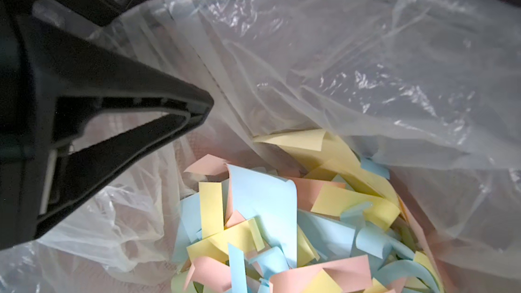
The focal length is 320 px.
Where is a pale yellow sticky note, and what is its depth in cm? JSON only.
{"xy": [335, 200], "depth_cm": 19.2}
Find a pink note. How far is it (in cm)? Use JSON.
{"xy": [350, 272], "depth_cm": 18.7}
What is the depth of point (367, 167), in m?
0.181
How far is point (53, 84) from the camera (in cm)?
6.9
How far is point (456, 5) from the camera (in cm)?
8.4
